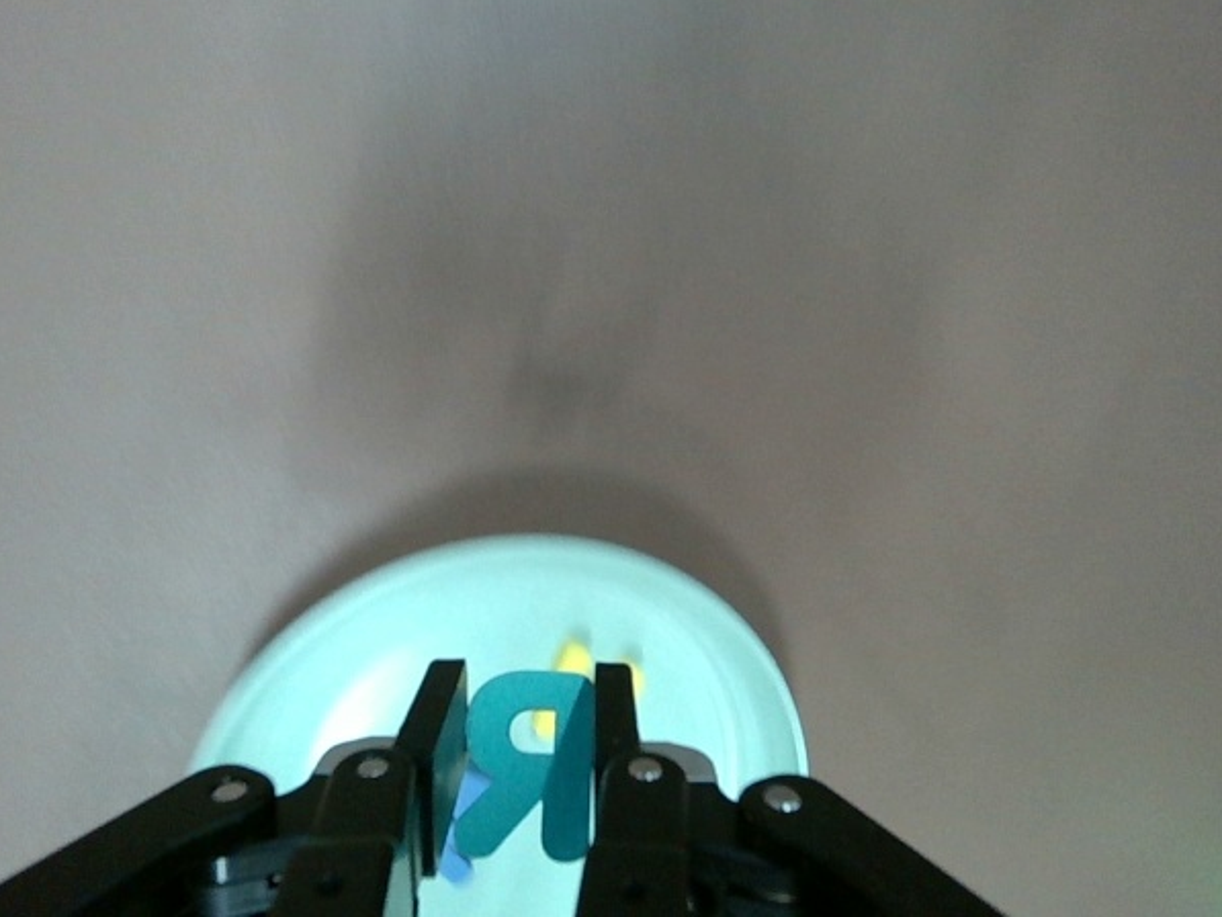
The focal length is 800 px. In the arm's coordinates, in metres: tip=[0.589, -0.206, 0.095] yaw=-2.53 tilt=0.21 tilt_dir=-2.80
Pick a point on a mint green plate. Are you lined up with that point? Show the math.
Mint green plate: at (500, 604)
Where the gripper would land: (527, 734)
Offset right in the image ≈ 0.003 m
Offset up in the image ≈ -0.005 m (measured parallel to the ground, though from here the point appears above the landing spot)
Image right, in the arm's axes = (cos(yaw), sin(yaw)) = (cos(-2.53), sin(-2.53)) = (-0.819, -0.574)
Image up, in the arm's axes = (-sin(yaw), cos(yaw)) = (0.574, -0.819)
Move = offset right × image right + offset up × image up = 0.003 × (-0.819, -0.574) + (-0.005) × (0.574, -0.819) = (-0.005, 0.002) m
Goal = tip + move = (0.589, -0.206) + (-0.005, 0.002) = (0.584, -0.204) m
Length of the move = √((-0.005)² + 0.002²) = 0.005 m
Lined up (within 0.02 m)? 0.005 < 0.02, so yes
